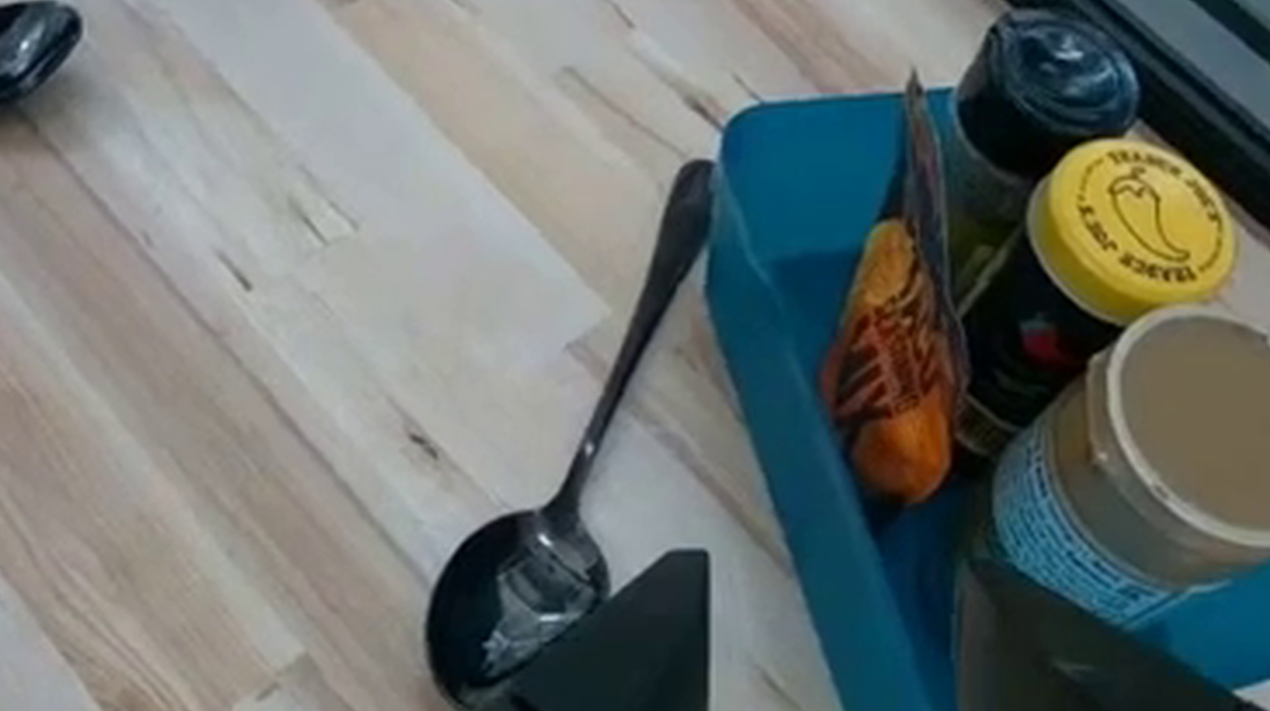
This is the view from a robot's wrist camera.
**To slide the black lid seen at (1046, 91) toward the centre of the photo, which side of it should you push on, left or right?
A) left B) right**
B

**Pulling the yellow-lidded jar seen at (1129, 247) to centre it in the picture: is the trailing edge its left or right side?
A) left B) right**
B

**Turning the camera which way, right or left, would succeed in moving the yellow-lidded jar toward the centre of the frame?
A) left B) right**
B

**If the camera panned right, would the black lid's distance from the centre of the view grow?
A) no B) yes**
A

